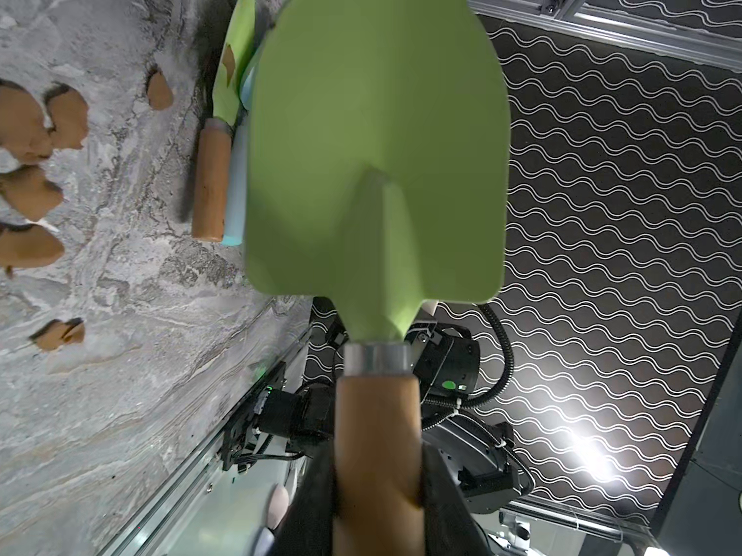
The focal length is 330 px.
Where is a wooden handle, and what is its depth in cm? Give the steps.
Pixel: (380, 512)
Edges: (336, 483), (420, 481)
Apparent size = √((420 − 336)² + (483 − 481)²) = 84 px
Physical size ≈ 2.0 cm
Depth = focal length × physical size / apparent size = 330 × 2.0 / 84 = 7.9 cm
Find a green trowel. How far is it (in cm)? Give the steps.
Pixel: (380, 148)
Edges: (256, 287), (490, 297)
Apparent size = √((490 − 256)² + (297 − 287)²) = 234 px
Physical size ≈ 6.7 cm
Depth = focal length × physical size / apparent size = 330 × 6.7 / 234 = 9.4 cm
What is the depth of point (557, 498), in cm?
85.5
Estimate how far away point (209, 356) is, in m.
0.35
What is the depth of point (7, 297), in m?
0.15
